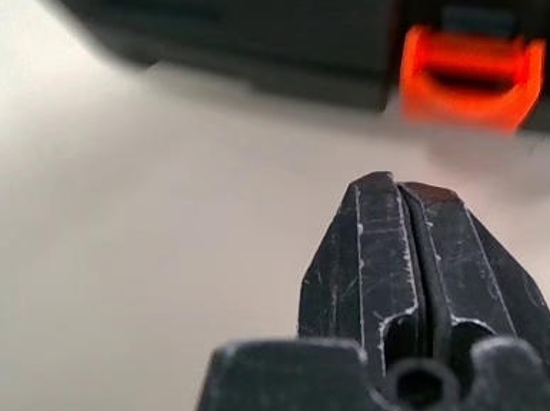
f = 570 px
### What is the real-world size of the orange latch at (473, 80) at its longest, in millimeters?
about 29 mm

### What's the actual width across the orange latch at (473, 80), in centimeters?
about 1.8 cm

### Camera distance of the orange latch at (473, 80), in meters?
about 0.120 m

